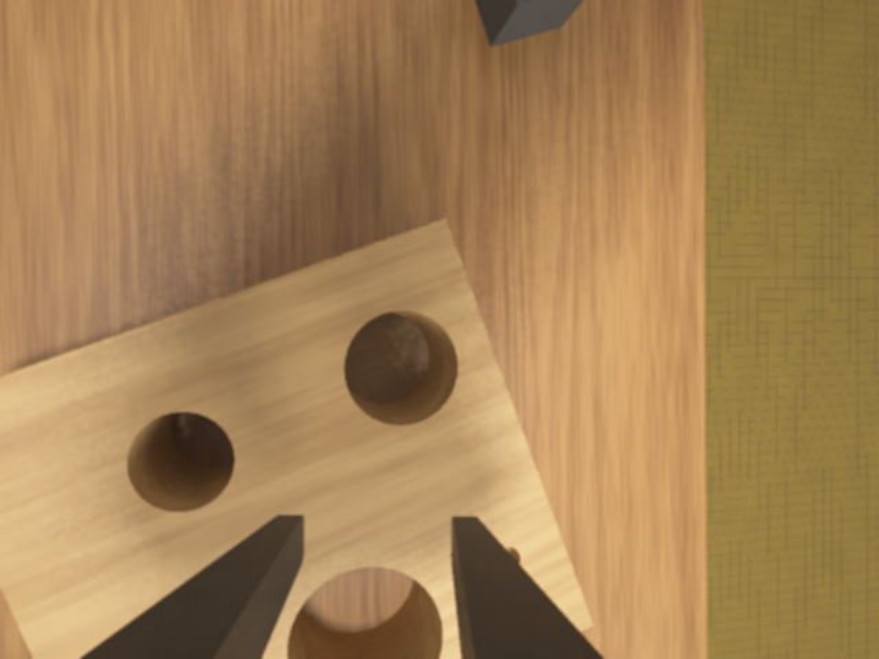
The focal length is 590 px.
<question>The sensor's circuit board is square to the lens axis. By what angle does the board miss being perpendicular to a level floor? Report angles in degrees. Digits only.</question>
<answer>78</answer>
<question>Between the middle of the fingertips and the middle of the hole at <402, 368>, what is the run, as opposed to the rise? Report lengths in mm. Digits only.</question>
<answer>42</answer>
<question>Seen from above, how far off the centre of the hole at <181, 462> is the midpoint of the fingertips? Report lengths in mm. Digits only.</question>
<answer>54</answer>
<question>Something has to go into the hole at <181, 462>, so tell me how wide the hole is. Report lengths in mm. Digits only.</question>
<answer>28</answer>
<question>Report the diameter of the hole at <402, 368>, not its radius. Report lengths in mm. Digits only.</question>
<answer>34</answer>
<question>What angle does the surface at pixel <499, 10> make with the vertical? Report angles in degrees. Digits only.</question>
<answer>0</answer>
